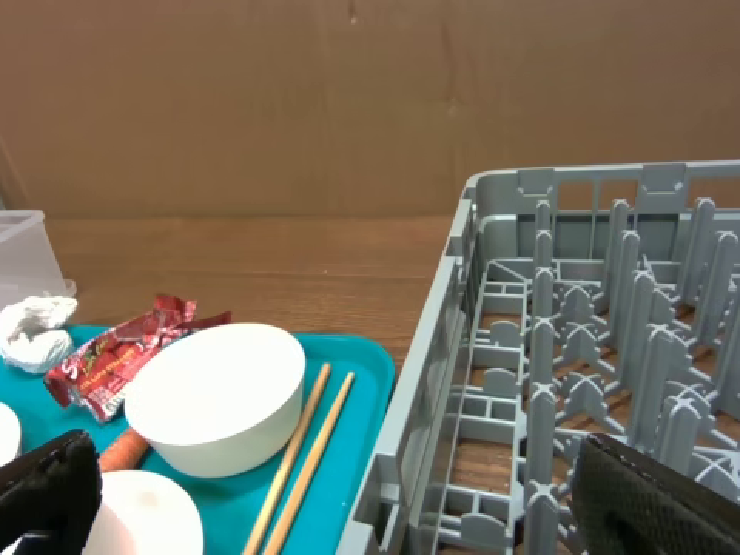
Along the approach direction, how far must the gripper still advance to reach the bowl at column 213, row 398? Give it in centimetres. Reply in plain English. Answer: The bowl at column 213, row 398 is 19.2 centimeters ahead.
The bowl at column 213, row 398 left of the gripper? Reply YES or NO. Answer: YES
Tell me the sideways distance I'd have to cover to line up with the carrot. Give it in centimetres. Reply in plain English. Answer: Best guess: 13.8 centimeters left.
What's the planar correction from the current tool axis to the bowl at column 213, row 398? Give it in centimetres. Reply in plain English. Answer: It's 8.1 centimeters left and 13.8 centimeters down.
